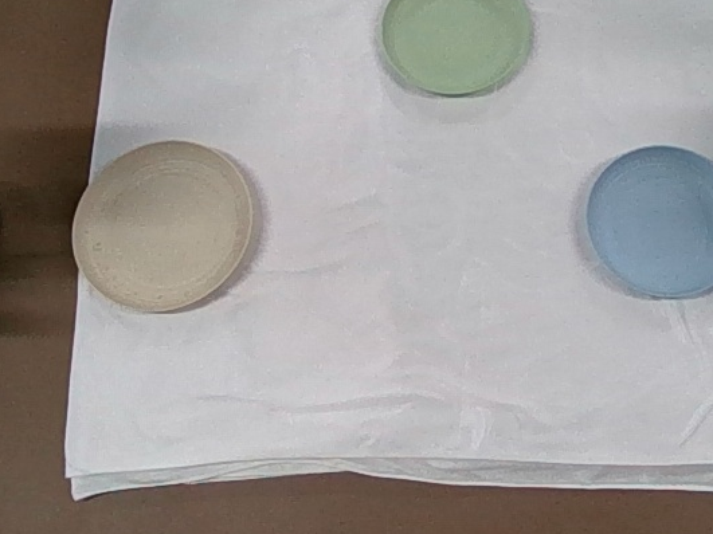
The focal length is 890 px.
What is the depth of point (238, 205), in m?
1.124
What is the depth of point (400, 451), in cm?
101.0
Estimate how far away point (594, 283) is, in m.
1.084
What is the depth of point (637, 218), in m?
1.110
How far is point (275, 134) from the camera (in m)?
1.161
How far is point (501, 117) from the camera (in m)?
1.176
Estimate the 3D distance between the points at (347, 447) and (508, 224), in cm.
33.2
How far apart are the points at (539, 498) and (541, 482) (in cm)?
1.8
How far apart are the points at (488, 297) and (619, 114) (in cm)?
30.5
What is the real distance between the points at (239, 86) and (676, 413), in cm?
69.7
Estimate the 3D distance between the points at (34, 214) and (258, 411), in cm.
40.4
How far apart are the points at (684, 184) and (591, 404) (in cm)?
30.6
